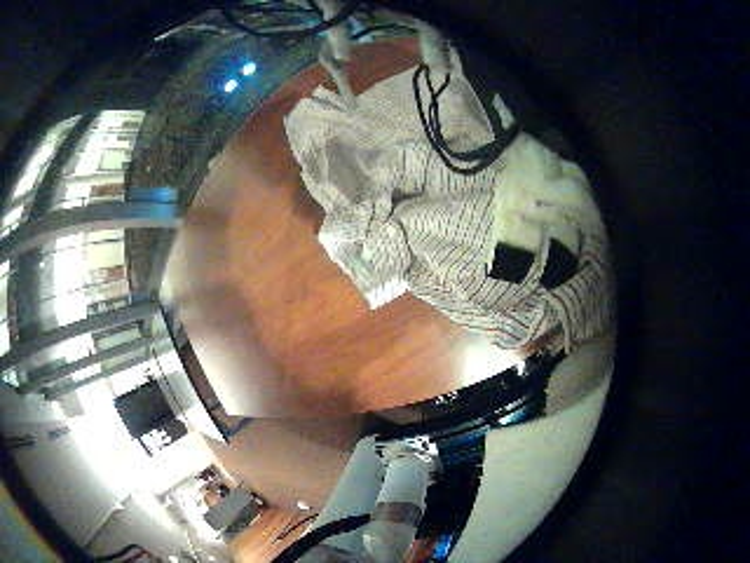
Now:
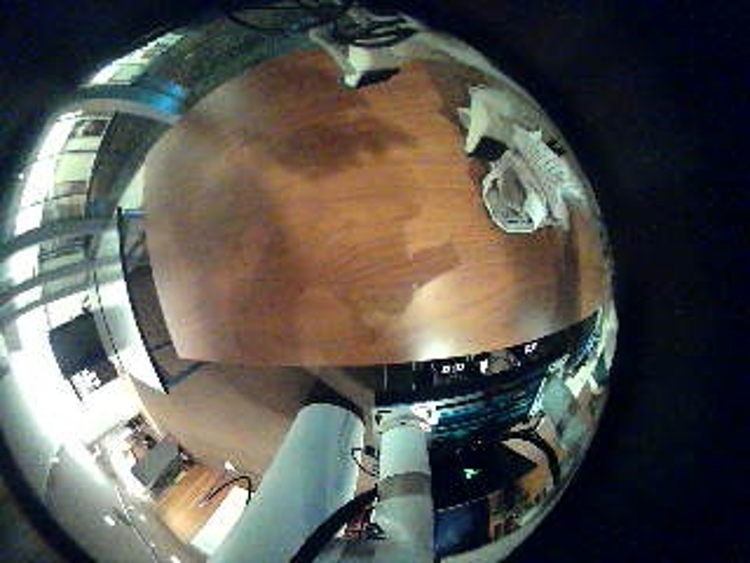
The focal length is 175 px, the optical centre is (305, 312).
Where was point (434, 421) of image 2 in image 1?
[434, 451]
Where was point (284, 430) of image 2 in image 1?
[349, 465]
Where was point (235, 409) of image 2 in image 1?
[300, 451]
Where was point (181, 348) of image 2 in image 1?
[227, 405]
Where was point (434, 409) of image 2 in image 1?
[428, 441]
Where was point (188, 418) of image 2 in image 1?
[259, 465]
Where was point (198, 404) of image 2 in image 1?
[265, 451]
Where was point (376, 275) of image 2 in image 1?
[317, 354]
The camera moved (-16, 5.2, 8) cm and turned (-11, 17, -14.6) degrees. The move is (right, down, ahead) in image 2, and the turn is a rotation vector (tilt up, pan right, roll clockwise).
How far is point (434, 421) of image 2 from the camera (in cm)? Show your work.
Match in image 1: (434, 451)
Lens distortion: too large to triangulate
Depth by eye ≈ 26.7 cm
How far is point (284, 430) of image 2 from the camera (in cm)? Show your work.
Match in image 1: (349, 465)
Lens distortion: too large to triangulate
Depth by eye ≈ 155.6 cm
